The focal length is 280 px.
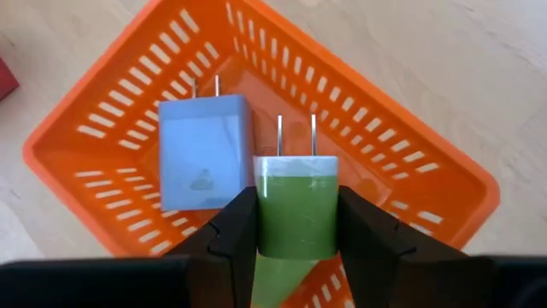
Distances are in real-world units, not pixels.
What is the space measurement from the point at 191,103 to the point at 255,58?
0.146 ft

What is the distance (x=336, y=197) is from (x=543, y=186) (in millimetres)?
131

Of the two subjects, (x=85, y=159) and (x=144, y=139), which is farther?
(x=144, y=139)

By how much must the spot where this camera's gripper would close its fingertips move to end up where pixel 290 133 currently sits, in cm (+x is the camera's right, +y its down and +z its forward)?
(0.0, -2.9, 5.0)

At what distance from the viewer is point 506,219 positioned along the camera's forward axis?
0.473 feet

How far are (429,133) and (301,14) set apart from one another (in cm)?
11.0

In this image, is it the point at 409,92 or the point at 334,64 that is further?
the point at 409,92

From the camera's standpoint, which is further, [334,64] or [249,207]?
[334,64]

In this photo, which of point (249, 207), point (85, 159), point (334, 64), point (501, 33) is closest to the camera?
point (249, 207)

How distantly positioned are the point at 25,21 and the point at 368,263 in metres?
0.255

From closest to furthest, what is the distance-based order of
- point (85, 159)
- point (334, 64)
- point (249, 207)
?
point (249, 207) → point (334, 64) → point (85, 159)

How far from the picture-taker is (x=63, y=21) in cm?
18.5

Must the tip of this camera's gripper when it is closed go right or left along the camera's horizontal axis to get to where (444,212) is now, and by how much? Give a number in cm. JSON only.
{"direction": "right", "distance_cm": 5.8}

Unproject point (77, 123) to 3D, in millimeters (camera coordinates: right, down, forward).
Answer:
(-85, -12, 120)

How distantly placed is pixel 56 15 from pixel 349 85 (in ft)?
0.669

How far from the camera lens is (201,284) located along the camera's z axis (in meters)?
0.044

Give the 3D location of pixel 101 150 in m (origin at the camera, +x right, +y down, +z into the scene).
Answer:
(-0.085, -0.001, 0.137)

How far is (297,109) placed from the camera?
16.0cm

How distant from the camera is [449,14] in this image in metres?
0.159

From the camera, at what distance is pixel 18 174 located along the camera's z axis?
176 mm

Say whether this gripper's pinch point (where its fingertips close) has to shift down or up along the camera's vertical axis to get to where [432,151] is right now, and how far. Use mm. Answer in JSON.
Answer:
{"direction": "up", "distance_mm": 19}

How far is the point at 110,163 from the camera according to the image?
5.63 inches

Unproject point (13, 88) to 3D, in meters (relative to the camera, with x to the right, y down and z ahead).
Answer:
(-0.170, -0.042, 0.181)

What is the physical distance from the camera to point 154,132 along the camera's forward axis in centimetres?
15.8

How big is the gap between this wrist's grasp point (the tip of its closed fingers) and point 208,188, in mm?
45

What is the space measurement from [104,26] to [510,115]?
0.250 metres

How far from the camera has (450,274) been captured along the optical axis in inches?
1.73
